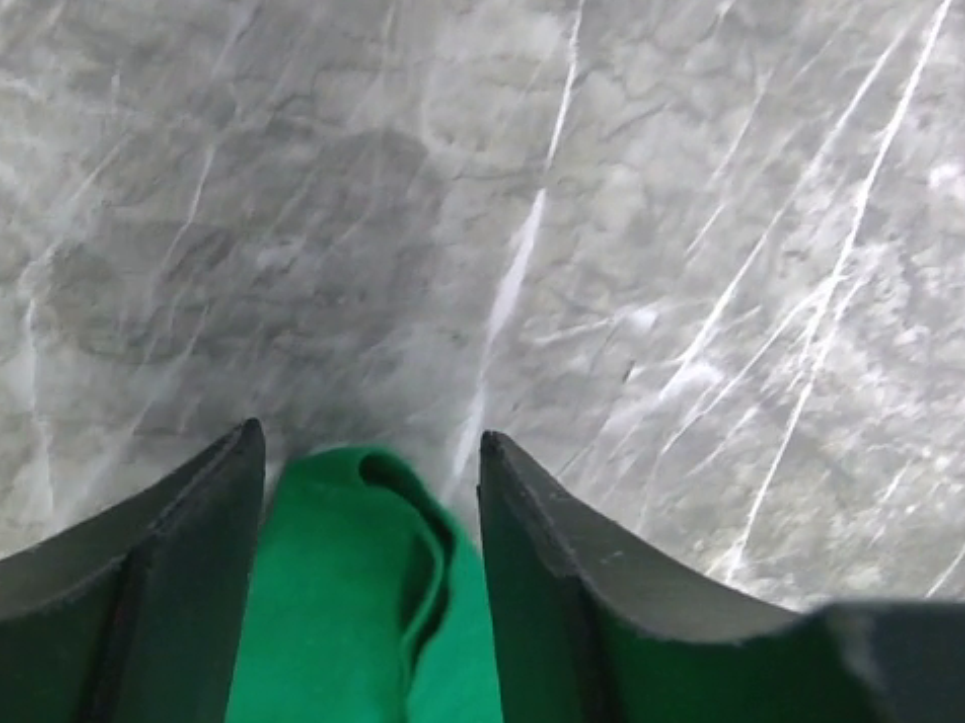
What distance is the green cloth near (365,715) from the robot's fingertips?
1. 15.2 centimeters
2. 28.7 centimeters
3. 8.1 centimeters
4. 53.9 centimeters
3
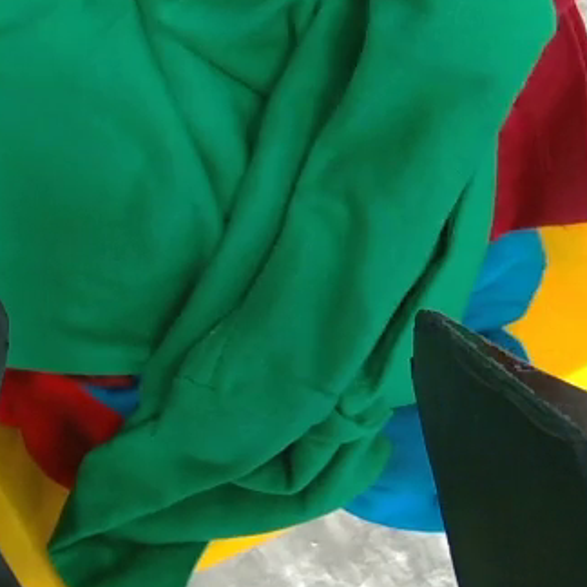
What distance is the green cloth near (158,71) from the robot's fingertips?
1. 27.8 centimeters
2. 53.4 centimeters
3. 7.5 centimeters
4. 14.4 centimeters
3
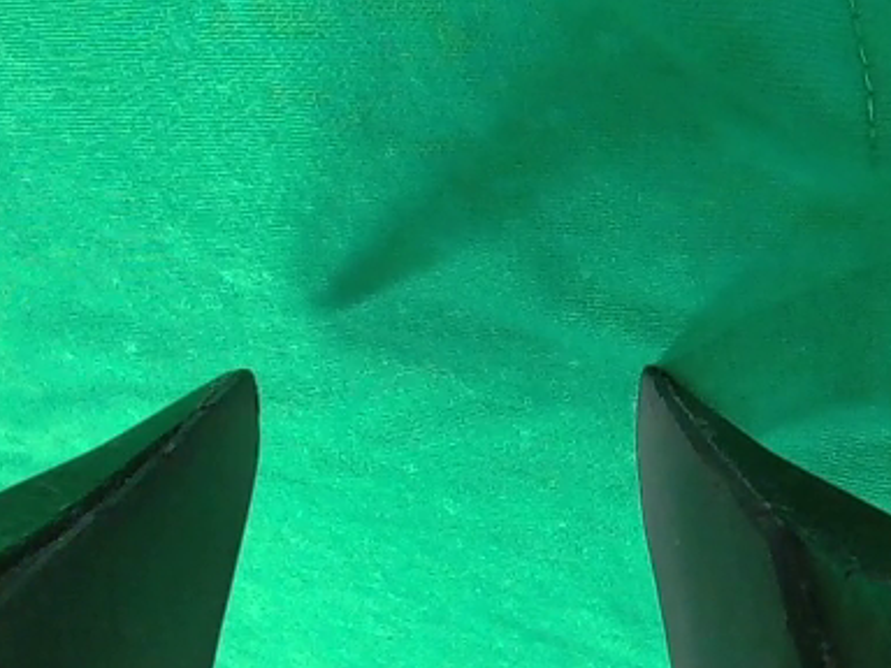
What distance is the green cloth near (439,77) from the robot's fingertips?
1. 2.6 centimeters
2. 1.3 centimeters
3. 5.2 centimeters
3
